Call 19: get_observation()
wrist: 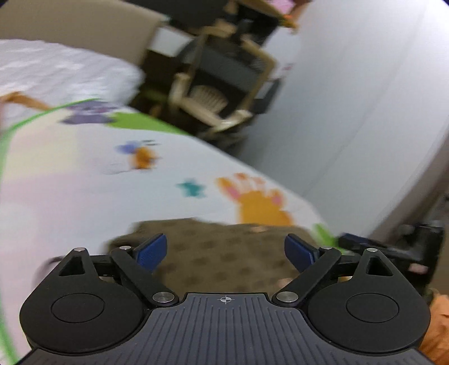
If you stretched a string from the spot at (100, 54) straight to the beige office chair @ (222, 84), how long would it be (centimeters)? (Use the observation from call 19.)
70.1 cm
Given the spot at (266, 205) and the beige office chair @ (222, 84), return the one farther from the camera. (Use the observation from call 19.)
the beige office chair @ (222, 84)
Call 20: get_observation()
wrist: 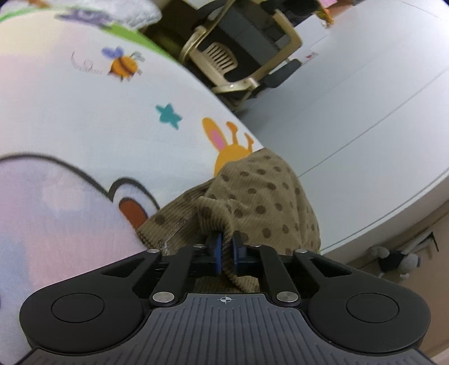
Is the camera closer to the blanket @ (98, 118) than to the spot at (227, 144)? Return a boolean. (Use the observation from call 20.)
true
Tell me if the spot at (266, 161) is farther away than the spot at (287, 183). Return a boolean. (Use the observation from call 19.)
true
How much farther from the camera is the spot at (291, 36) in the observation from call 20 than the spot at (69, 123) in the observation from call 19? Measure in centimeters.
43.5 cm
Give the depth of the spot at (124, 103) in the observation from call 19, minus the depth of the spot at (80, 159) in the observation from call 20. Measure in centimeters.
43.0 cm
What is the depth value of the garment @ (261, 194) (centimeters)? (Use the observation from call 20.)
19.7 cm
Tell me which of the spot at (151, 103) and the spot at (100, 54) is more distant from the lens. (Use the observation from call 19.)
the spot at (151, 103)
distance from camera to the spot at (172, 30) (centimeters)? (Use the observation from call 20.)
102.2 cm
